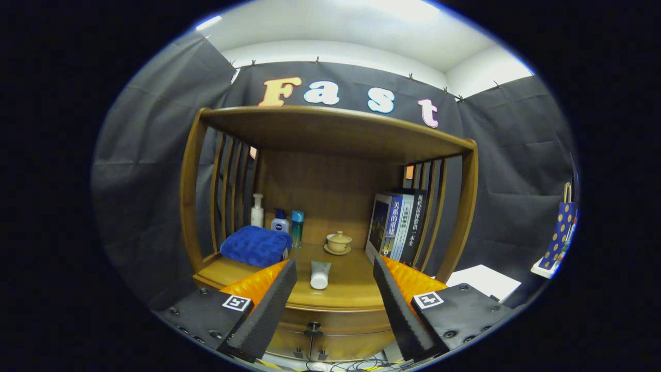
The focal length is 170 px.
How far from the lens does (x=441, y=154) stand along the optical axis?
1.253 feet

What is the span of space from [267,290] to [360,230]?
1.912 feet

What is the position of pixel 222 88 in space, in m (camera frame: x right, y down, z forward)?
(-0.899, -0.963, 0.856)

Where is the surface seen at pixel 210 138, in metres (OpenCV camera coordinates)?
(-0.904, -0.451, 0.928)

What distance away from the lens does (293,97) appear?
35.24 inches

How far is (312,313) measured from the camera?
0.843 feet

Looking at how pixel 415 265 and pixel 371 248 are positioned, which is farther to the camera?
pixel 371 248

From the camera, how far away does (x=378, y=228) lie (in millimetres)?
509

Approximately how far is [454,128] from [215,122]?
1.51 metres

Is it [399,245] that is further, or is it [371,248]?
[371,248]

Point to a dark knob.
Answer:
[313,326]

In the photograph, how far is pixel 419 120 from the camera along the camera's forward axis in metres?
0.99

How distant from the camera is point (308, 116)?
28.7 centimetres

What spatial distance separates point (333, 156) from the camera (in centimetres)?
63.0

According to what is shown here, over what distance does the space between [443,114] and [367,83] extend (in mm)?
665

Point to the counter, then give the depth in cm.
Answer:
(341, 295), 31.3 cm

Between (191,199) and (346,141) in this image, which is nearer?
(191,199)

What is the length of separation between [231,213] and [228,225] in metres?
0.04

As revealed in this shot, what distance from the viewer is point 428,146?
354mm
